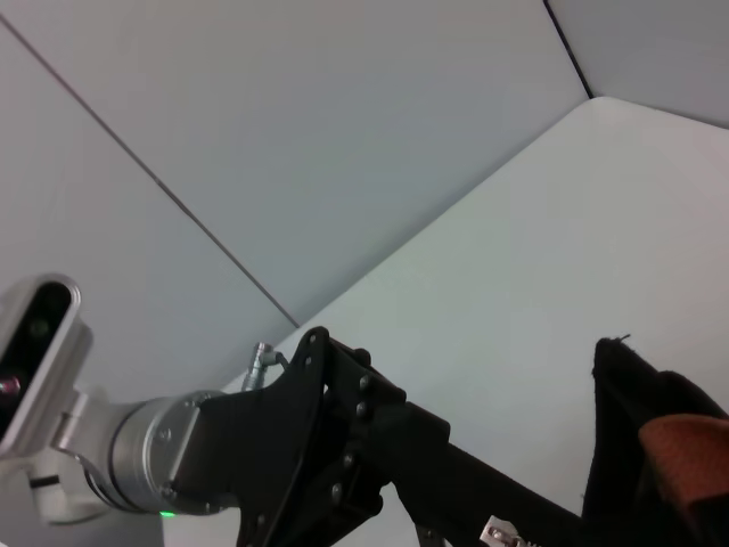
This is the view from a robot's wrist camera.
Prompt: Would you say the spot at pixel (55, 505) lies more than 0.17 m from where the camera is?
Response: Yes

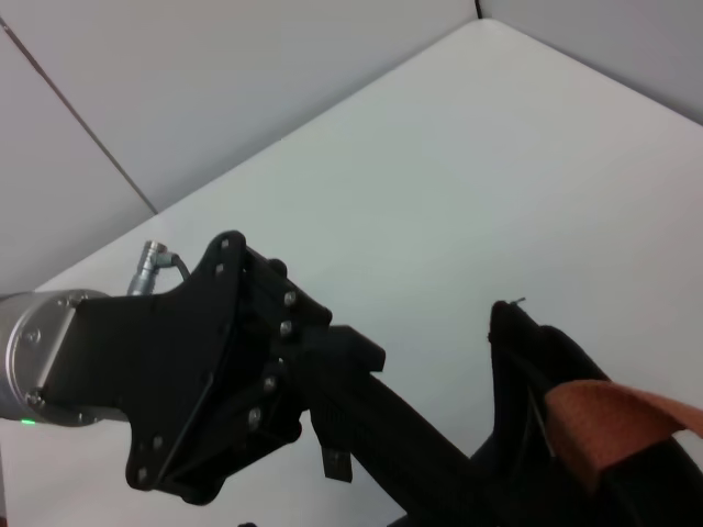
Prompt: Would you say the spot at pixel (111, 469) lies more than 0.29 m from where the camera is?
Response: Yes

